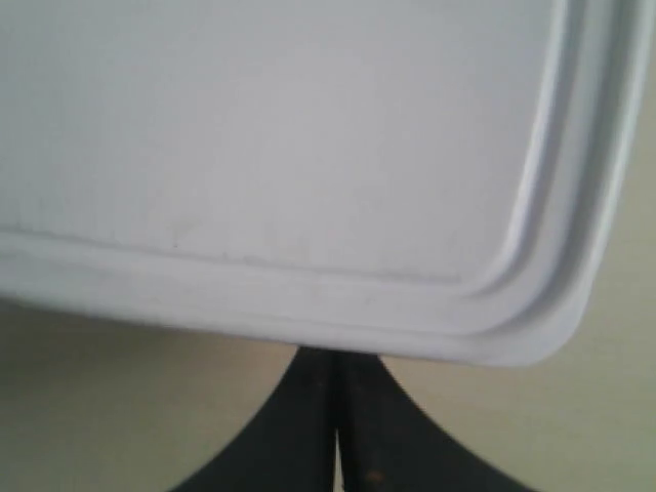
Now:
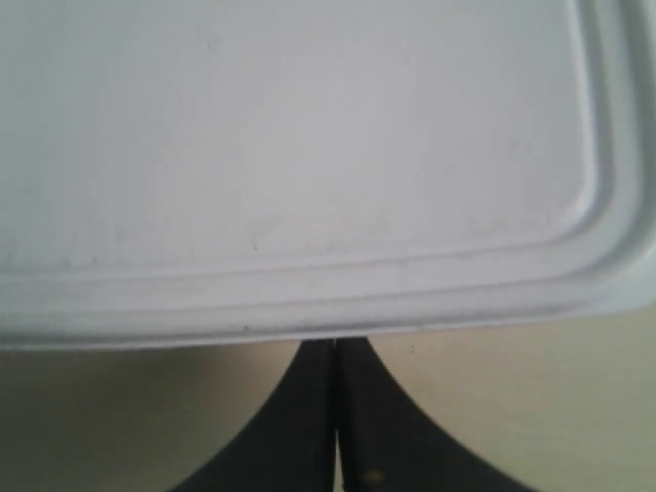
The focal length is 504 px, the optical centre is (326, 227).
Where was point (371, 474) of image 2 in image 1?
on the gripper
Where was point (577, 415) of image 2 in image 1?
out of view
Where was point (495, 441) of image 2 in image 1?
out of view
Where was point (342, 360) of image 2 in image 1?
on the gripper
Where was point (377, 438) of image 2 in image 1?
on the gripper
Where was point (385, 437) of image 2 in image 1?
on the gripper
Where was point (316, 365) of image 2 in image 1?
on the gripper
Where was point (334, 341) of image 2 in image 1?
on the gripper
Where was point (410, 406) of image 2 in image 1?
on the gripper
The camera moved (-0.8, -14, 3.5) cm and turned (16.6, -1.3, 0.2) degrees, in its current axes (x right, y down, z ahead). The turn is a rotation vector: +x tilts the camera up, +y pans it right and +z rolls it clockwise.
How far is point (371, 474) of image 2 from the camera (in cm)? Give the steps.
In image 1: it moves with the camera, so can't triangulate
Estimated depth ≈ 6.4 cm
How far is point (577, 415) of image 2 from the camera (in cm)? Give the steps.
In image 1: out of view, so can't triangulate
Estimated depth ≈ 14.2 cm
